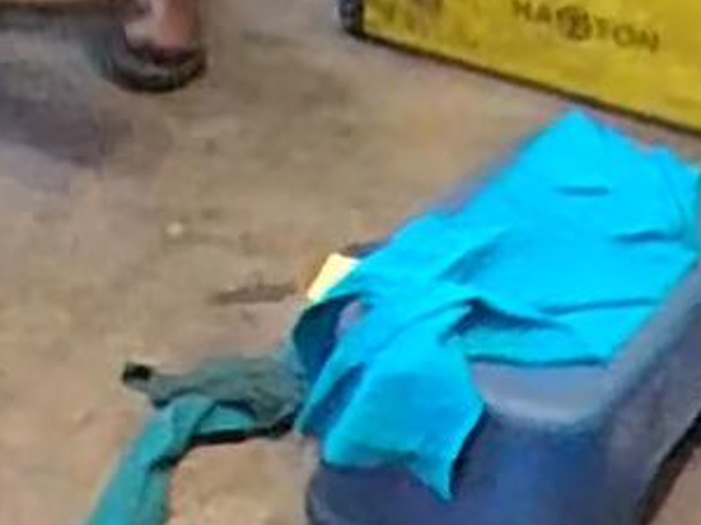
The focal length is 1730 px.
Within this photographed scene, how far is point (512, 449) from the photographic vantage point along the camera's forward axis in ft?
3.171

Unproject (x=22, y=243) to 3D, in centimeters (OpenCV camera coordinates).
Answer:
(-25.9, -1.5, 135.9)

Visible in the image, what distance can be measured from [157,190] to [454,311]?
47.9 cm

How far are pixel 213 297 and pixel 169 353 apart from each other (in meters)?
0.059

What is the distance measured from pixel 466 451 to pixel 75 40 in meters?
0.680

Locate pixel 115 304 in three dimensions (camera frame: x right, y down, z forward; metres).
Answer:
(-0.180, 0.032, 1.320)

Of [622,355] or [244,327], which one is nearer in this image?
[622,355]

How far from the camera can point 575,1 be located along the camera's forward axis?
4.507 feet

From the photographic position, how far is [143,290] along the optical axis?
1338 millimetres

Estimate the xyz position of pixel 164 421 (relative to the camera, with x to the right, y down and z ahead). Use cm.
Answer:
(-12.6, 10.7, 116.3)

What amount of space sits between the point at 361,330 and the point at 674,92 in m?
0.488

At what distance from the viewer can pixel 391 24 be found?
1.545 meters

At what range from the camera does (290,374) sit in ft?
3.880

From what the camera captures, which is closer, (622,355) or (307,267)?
(622,355)

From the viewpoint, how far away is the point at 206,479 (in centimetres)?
112.3

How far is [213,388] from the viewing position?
1.187 m

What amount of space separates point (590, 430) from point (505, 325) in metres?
0.084

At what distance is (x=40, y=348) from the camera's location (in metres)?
1.266

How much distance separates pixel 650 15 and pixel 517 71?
0.665 ft

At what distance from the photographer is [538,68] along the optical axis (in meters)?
1.503
